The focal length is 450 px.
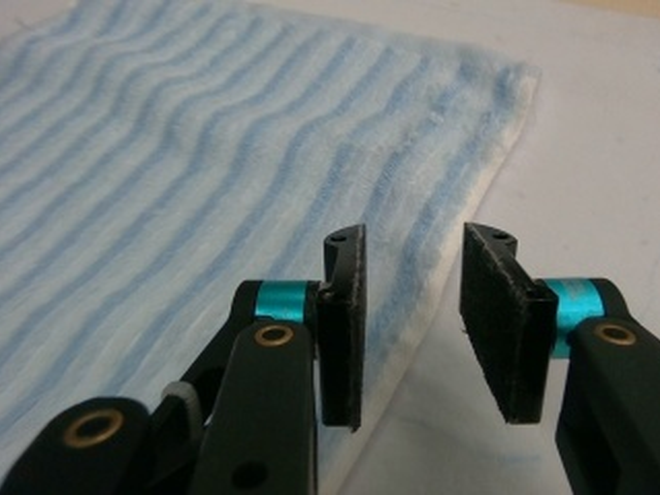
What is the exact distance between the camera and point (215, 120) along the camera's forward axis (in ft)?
0.635

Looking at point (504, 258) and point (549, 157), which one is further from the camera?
point (549, 157)

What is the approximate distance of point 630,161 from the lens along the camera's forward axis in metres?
0.146

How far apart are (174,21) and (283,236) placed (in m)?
0.167

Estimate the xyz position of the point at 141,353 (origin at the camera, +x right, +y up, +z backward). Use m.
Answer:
(-0.055, -0.031, -0.137)

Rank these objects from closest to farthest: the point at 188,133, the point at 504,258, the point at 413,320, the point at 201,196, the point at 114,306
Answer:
the point at 504,258, the point at 413,320, the point at 114,306, the point at 201,196, the point at 188,133

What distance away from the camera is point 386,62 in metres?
0.198

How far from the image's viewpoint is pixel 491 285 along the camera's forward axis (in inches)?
3.18

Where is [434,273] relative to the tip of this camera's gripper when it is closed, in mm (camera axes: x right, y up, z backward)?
(13, -1, -24)

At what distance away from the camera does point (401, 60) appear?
0.648ft

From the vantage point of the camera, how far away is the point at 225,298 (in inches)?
5.62

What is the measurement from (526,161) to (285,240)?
3.50 inches

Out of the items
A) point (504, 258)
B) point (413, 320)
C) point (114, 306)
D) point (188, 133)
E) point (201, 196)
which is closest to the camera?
point (504, 258)

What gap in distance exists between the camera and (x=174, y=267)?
15.3 centimetres

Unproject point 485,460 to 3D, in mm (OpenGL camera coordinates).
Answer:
(37, -51, -104)

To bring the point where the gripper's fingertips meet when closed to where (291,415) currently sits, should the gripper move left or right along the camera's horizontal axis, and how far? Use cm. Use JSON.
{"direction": "left", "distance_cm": 2.3}

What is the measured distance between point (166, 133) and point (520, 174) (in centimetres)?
14.3

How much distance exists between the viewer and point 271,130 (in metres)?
0.184

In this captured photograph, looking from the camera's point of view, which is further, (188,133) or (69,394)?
(188,133)

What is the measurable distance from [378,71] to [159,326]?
5.39 inches

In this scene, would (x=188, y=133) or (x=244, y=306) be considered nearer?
(x=244, y=306)

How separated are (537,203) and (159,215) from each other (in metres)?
0.132

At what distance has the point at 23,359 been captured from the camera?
0.143 m

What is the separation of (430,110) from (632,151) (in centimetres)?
7.5

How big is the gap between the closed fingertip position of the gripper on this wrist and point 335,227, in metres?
0.045

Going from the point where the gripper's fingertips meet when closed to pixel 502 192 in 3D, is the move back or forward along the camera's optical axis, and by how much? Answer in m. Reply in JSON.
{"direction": "forward", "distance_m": 0.036}

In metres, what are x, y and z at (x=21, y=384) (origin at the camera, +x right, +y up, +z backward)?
(-0.089, -0.040, -0.138)
